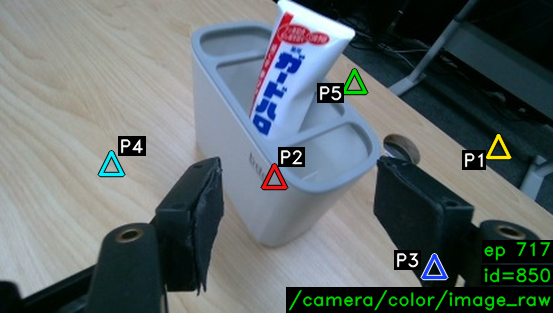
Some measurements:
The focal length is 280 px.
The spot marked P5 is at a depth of 403mm.
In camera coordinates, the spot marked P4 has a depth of 252mm.
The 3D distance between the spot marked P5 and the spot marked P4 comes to 320mm.
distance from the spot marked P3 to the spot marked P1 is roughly 1741mm
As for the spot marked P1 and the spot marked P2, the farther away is the spot marked P1.
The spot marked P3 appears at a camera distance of 70mm.
